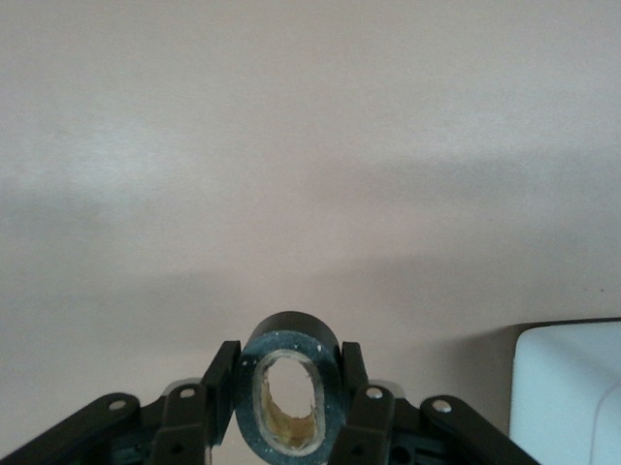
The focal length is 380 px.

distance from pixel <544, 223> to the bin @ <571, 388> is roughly 5 inches
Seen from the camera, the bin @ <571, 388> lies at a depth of 9 inches.
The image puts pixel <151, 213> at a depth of 11 inches.
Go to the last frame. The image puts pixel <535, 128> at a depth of 11 inches.
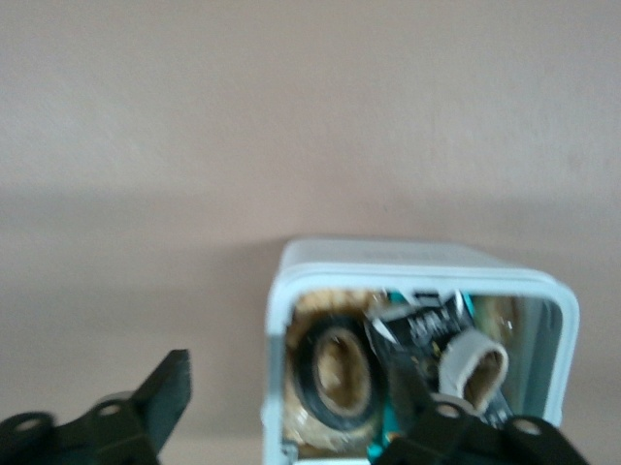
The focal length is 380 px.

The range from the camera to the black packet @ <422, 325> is 7 inches.
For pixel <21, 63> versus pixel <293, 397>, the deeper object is pixel <21, 63>.
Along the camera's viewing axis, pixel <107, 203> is 11 inches out.
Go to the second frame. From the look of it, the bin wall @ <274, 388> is 7 inches from the camera.
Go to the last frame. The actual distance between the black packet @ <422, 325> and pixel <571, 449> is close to 3 inches.
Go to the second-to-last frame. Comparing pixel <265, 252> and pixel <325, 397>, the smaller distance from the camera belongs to pixel <325, 397>.
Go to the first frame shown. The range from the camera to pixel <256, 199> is 11 inches.
